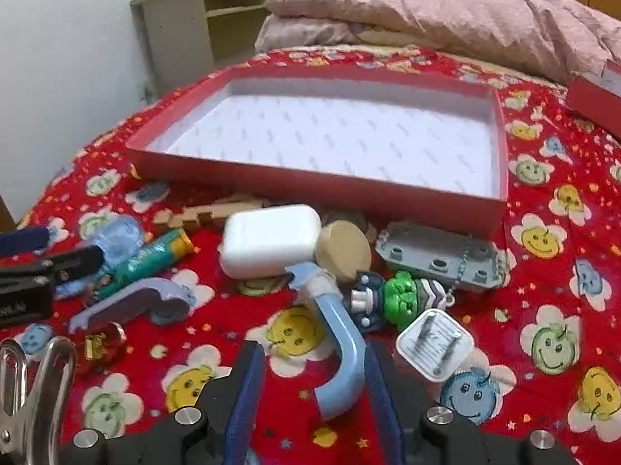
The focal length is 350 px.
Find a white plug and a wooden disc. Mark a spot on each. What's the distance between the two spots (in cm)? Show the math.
White plug: at (435, 345), depth ≈ 13.0 cm
Wooden disc: at (345, 246), depth ≈ 17.4 cm
Gap across the image ≈ 5.2 cm
Depth gap = 17.4 − 13.0 = 4.4 cm
Distance = √(gap across the image² + depth gap²) = √(5.2² + 4.4²) = 6.8 cm
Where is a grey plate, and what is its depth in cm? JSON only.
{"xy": [441, 257], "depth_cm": 17.7}
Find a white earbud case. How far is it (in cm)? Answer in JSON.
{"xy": [271, 237], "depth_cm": 18.0}
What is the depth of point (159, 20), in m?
1.130
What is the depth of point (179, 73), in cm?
130.7
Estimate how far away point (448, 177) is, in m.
0.227
